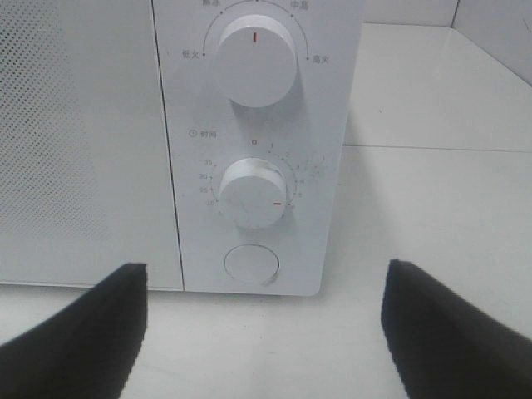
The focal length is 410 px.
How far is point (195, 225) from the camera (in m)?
0.250
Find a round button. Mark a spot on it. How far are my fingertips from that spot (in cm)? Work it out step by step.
Where the fingertips would meet: at (266, 291), depth ≈ 12.0 cm
Round button: at (251, 264), depth ≈ 26.7 cm
Forward = object depth - fingertip depth = 26.7 - 12.0 = 14.7 cm
Right of the fingertips ≈ -1.0 cm
Down from the fingertips ≈ 2.1 cm
Distance = √(forward² + right² + down²) = √(14.7² + (-1.0)² + 2.1²) = 14.9 cm
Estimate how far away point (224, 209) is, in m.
0.223
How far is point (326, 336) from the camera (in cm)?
27.9
